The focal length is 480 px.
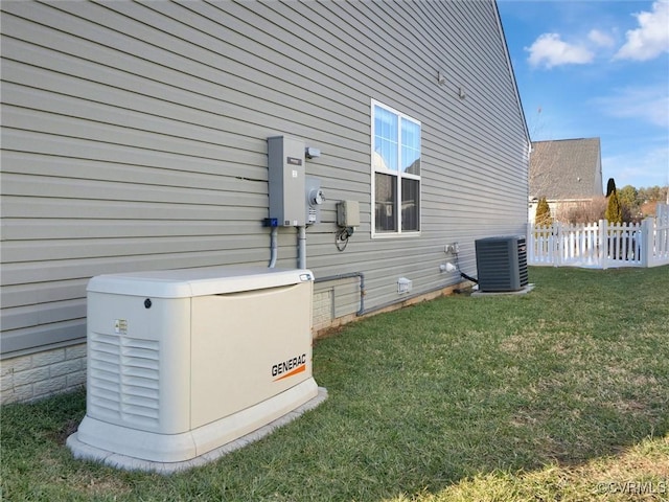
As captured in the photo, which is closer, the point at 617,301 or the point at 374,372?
the point at 374,372

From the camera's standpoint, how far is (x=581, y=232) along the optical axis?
12164mm

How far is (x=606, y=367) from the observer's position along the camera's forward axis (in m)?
3.61

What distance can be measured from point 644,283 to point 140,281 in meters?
8.65

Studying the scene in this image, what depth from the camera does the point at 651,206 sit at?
30406 millimetres

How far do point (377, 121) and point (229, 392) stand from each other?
176 inches

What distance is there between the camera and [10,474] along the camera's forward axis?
1903 mm

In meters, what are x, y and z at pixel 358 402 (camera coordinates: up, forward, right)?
(-0.94, 2.97, 0.15)

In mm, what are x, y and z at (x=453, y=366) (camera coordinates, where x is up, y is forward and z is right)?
(-902, 3736, 927)

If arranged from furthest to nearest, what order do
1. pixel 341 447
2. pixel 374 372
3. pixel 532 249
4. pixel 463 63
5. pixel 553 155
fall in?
1. pixel 553 155
2. pixel 532 249
3. pixel 463 63
4. pixel 374 372
5. pixel 341 447

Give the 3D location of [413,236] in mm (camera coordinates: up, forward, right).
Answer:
(202, 6832, 1127)

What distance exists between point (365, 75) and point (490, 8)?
19.9 ft

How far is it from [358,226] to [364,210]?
0.29m

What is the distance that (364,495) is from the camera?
6.32 feet

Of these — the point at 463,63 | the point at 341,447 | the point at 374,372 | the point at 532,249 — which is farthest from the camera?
the point at 532,249

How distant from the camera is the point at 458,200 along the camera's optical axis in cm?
841

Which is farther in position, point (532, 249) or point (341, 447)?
point (532, 249)

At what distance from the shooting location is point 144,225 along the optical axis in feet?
10.2

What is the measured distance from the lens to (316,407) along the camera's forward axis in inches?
112

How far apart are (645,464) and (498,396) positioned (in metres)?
0.97

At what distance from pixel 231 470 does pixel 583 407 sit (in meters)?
2.08

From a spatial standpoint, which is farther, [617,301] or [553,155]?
[553,155]

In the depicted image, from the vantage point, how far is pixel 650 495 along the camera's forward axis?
1.91 meters
